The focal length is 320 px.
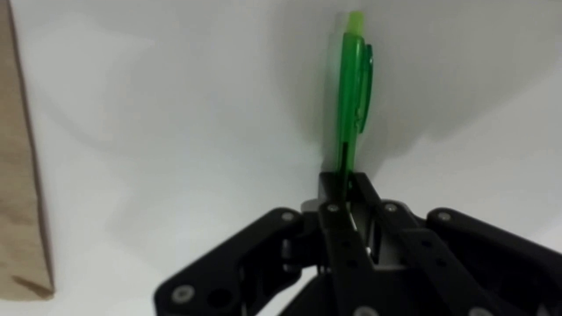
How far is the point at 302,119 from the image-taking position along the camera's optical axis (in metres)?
0.159

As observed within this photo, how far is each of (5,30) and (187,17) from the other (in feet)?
0.255

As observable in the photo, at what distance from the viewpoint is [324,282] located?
0.089m

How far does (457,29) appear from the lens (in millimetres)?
145

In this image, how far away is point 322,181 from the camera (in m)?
0.157

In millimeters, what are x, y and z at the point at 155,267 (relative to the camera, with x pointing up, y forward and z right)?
(-64, 191, -76)

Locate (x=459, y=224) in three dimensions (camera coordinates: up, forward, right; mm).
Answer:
(-23, 114, 62)

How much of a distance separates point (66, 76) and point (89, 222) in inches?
3.11

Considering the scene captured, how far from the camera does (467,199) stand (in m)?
0.178

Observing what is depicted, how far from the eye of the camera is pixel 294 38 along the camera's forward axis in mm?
145

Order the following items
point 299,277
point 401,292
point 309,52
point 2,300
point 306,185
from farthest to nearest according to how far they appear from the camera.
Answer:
point 2,300 > point 306,185 > point 309,52 > point 299,277 > point 401,292

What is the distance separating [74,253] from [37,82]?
3.81 inches

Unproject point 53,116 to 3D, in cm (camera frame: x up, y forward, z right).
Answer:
(2.1, 15.5, -11.0)

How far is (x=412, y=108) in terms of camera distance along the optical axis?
0.158 m

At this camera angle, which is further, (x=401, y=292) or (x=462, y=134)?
(x=462, y=134)

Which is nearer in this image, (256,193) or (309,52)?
(309,52)

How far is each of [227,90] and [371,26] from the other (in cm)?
7.1

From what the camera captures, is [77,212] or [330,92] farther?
[77,212]

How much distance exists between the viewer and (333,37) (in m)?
0.145

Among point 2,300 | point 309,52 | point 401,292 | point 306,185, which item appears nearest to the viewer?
point 401,292

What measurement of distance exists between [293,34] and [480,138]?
0.356 ft

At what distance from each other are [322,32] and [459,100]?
75mm

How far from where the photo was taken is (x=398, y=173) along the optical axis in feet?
0.562
